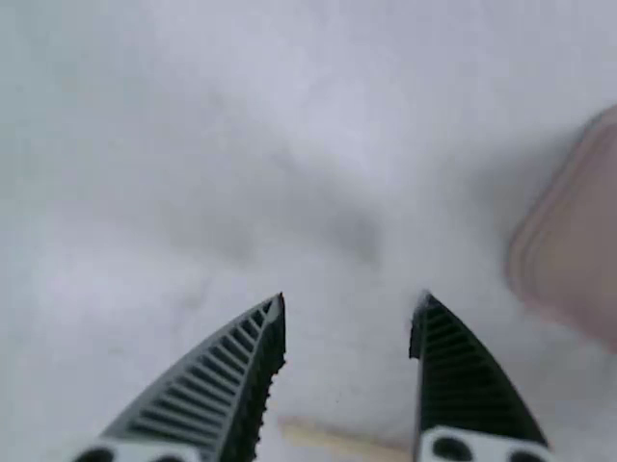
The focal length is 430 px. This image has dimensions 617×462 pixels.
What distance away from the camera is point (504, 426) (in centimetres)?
8.1

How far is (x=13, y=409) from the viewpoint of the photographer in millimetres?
149

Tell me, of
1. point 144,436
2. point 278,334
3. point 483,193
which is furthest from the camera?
point 483,193

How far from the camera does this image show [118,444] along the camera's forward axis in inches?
3.04

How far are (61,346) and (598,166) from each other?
0.610ft

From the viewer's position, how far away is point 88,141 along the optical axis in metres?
0.13

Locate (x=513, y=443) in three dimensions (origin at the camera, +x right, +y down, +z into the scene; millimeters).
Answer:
(36, 38, 77)

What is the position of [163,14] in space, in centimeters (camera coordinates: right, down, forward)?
(-4.3, -6.3, 12.8)

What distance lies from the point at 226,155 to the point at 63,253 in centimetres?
6.1

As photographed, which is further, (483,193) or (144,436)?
(483,193)

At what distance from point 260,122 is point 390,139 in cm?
4.1

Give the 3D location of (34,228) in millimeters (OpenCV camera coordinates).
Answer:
(-87, -1, 138)

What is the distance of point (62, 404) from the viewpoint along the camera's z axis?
14.9 cm

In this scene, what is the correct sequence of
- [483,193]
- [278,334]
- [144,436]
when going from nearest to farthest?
[144,436], [278,334], [483,193]

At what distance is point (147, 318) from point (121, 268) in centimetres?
1.9

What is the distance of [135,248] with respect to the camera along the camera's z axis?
0.462ft

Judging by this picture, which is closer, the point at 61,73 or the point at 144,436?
the point at 144,436

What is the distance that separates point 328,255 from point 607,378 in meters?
0.11

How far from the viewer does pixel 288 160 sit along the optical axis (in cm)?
13.8

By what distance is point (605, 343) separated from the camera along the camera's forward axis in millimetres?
154

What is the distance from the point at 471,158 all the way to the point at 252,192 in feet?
0.23

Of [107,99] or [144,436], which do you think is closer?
[144,436]

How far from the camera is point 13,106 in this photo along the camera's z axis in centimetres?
13.1
